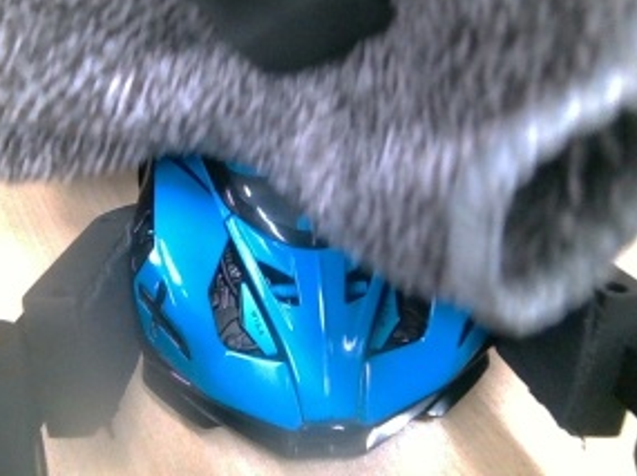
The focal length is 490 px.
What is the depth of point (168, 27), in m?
0.07
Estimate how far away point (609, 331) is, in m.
0.06
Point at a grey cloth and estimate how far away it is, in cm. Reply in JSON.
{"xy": [517, 132], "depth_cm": 5.0}
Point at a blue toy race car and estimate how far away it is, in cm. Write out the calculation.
Pixel: (296, 354)
Edge pixels: (130, 233), (408, 420)
Size in pixels = √((408 − 130)² + (420 − 233)²) = 335 px
Real size ≈ 5.1 cm
Depth = focal length × real size / size in pixels = 490 × 5.1 / 335 = 7.5 cm
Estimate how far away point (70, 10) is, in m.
0.07
